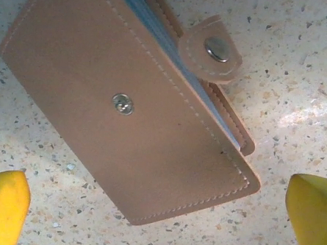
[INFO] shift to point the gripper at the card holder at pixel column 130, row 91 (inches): 0.4 left, 0.9 up
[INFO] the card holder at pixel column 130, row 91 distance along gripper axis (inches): 1.0
